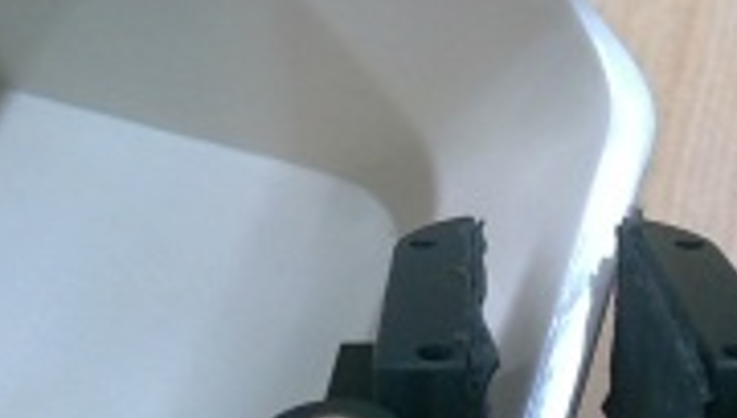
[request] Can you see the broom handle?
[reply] No.
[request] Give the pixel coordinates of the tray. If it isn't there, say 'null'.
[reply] x=30, y=338
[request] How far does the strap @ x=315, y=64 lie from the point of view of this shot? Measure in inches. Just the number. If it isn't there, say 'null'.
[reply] null
